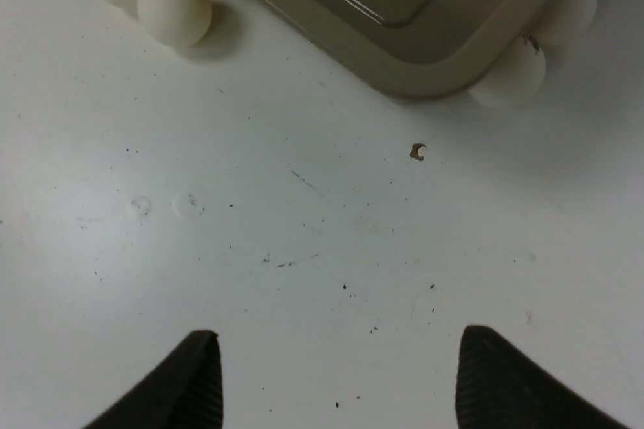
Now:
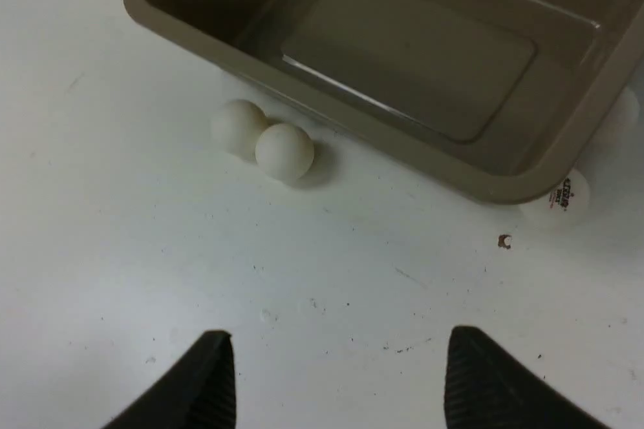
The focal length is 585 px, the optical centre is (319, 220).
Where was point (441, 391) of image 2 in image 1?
[320, 312]
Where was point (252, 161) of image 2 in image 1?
[133, 15]
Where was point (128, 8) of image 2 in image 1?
out of view
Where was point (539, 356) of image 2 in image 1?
[431, 286]
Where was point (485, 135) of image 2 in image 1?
[419, 20]
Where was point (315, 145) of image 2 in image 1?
[215, 6]
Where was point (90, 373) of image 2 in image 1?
out of view
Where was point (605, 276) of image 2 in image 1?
[523, 203]
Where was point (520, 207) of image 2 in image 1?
[444, 113]
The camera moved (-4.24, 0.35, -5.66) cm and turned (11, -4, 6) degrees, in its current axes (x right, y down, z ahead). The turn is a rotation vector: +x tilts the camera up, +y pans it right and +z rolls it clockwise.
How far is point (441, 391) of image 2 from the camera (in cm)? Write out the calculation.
Same point in image 1: (320, 312)
Lens distortion: small
With the camera's turn undone = (320, 312) rotated by (-11, 4, -6) degrees = (378, 430)
Shift in x = 378 − 441 = -63 px
Pixels from centre = 378 − 319 = 59 px
Depth = (focal length × move right − pixels from centre × move ahead) ÷ shift = (585 × (-4.24) − 59 × (-5.66)) ÷ (-63) = (-2480.4 − (-333.94)) ÷ (-63) = -2146.46 ÷ (-63) = 34.1 cm
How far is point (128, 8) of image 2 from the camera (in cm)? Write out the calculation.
Same point in image 1: out of view, so can't triangulate
Estimated depth ≈ 38.8 cm
